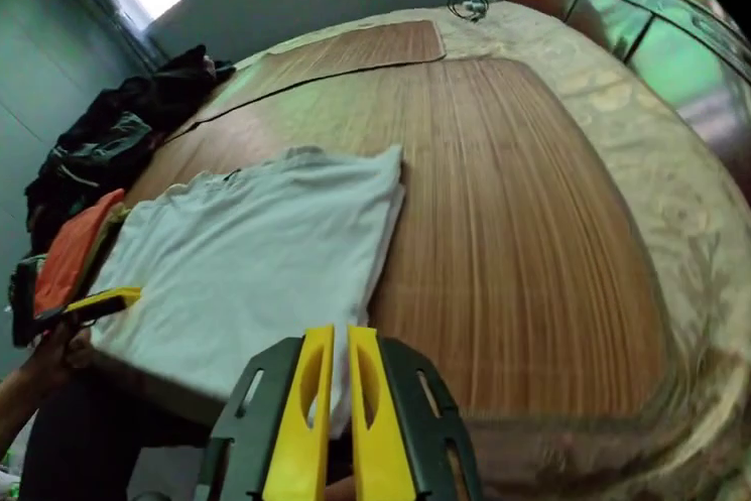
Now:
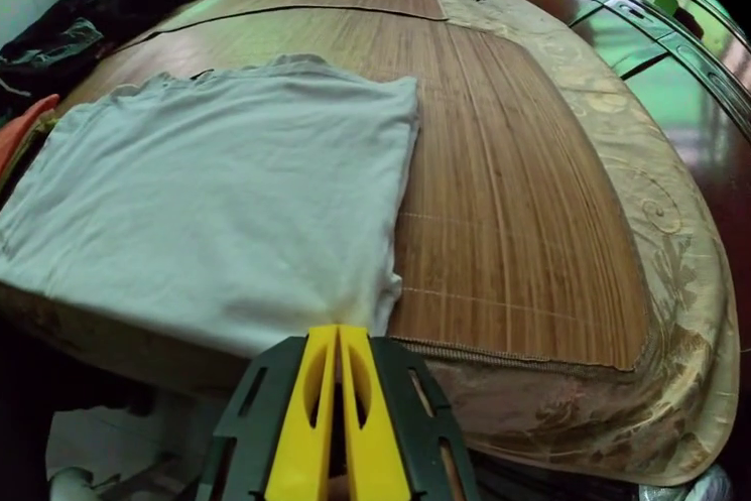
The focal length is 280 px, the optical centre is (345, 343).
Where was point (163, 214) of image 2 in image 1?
[210, 307]
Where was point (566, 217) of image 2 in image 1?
[555, 254]
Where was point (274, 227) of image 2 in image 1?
[280, 317]
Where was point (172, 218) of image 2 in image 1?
[216, 311]
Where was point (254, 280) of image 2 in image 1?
hidden
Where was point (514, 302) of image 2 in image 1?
[482, 361]
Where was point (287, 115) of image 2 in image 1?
[294, 211]
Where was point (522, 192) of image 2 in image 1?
[504, 239]
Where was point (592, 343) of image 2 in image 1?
[578, 393]
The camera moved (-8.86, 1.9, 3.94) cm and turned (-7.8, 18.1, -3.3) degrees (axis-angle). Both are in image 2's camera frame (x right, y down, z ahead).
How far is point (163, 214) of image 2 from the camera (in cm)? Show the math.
Same point in image 1: (210, 307)
Lens distortion: too large to triangulate
Estimated depth ≈ 19.8 cm
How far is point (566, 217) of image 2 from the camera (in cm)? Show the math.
Same point in image 1: (555, 254)
Lens distortion: too large to triangulate
Estimated depth ≈ 20.7 cm
